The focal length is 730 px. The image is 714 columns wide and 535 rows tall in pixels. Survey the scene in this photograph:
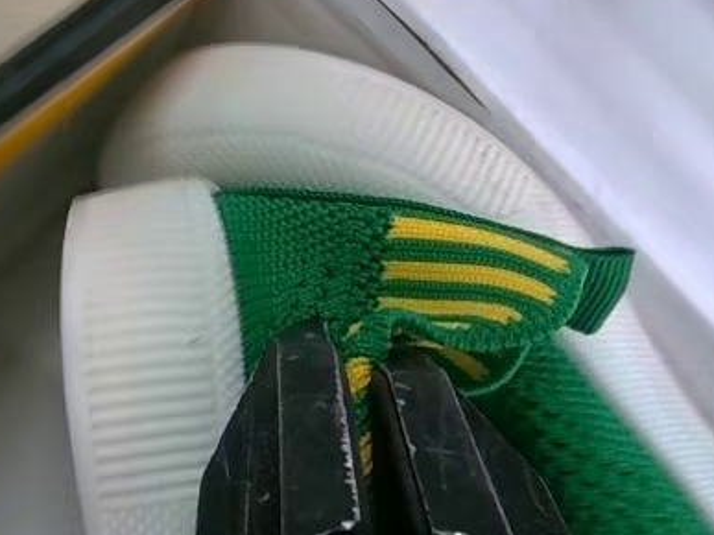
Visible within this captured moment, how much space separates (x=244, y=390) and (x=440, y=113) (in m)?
0.056

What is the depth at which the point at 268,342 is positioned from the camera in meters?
0.090

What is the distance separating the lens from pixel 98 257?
93 mm

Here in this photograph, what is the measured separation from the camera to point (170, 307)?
9.1 centimetres

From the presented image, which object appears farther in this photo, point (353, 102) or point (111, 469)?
point (353, 102)

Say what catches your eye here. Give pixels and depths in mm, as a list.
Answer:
- green shoes [484,347]: 99 mm

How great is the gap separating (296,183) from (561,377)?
0.047 meters

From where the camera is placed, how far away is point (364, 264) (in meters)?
0.098

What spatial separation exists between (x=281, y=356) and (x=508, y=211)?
46 mm

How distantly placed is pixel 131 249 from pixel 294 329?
24mm

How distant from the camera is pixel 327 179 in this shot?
0.111 meters

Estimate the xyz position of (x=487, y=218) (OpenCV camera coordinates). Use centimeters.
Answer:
(1.8, -0.7, 10.3)

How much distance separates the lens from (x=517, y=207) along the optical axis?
0.373 feet

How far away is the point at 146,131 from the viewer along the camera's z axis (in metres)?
0.110

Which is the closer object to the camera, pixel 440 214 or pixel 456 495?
pixel 456 495

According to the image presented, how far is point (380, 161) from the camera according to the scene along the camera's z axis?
0.112m

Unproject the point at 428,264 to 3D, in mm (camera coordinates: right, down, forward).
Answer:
(10, 0, 100)
